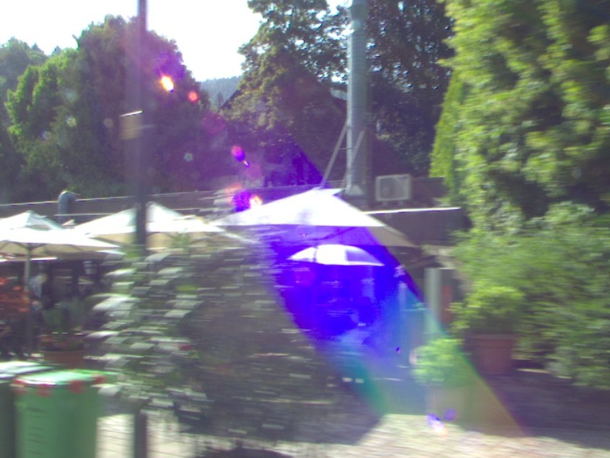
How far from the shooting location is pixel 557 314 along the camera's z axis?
6968 millimetres

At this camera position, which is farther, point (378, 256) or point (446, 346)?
point (378, 256)

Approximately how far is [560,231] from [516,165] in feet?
3.93

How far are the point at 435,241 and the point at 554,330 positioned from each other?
6.74 metres

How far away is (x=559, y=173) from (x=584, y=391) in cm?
304

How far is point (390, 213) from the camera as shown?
14.7m

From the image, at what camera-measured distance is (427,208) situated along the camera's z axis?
14433 mm

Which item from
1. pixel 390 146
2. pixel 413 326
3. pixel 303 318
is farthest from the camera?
pixel 390 146

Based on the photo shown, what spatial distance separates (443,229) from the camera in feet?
46.3

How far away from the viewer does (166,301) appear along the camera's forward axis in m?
3.57

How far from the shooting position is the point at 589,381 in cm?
636

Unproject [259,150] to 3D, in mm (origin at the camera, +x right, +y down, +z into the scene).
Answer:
(-3298, -5471, 48213)

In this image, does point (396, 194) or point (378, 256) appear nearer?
point (378, 256)

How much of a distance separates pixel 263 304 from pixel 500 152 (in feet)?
27.5

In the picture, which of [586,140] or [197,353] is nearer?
[197,353]

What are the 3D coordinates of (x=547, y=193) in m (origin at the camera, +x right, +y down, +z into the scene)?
(3.77, -0.53, 9.94)

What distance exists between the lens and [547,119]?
9302mm

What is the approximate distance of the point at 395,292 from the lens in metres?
14.1

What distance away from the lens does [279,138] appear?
41925mm

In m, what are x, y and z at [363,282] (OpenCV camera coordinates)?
(1.30, 1.14, 14.34)

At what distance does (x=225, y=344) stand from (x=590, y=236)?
6282 millimetres

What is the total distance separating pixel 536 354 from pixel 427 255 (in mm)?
6698

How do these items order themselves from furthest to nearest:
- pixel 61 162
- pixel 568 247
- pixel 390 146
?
pixel 390 146 → pixel 61 162 → pixel 568 247
